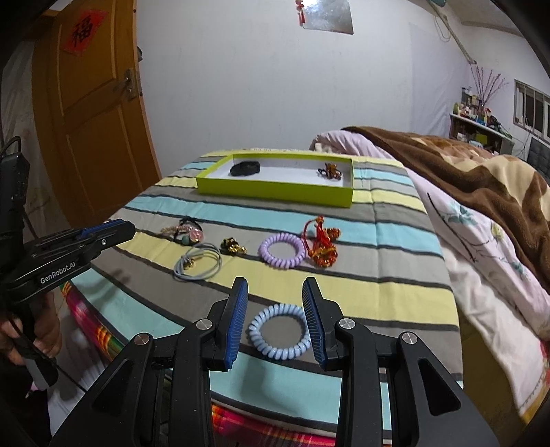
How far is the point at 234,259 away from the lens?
239mm

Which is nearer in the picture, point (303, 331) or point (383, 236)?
point (303, 331)

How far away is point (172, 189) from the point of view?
0.420m

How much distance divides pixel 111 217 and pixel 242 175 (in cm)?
30.3

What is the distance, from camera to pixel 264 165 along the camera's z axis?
1.526 feet

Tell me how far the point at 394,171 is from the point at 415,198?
0.120 m

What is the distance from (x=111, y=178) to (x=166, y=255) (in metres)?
1.188

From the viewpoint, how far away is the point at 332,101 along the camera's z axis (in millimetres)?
1272

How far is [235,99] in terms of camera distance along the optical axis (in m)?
1.178

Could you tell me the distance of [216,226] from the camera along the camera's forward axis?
0.970 ft

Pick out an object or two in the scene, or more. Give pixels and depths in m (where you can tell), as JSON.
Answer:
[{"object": "lilac coil band", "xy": [282, 250]}, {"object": "red-and-gold knotted tassel charm", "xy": [323, 246], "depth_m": 0.235}, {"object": "small gold-and-black trinket", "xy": [233, 246], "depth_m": 0.247}, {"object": "lime-green cardboard tray", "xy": [275, 189], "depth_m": 0.326}, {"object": "striped cotton blanket", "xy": [378, 292], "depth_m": 0.184}, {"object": "small dark-orange ornament", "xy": [329, 170], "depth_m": 0.386}]

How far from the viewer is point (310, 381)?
0.125 m

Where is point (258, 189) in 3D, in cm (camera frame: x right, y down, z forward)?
(-2.4, -6.7, 33.7)

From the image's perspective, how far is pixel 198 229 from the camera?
29.6 centimetres

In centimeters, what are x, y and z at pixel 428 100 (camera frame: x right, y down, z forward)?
(145.5, -123.0, 129.7)

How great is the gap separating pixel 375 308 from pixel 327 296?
0.048m

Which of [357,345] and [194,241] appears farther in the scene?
[194,241]
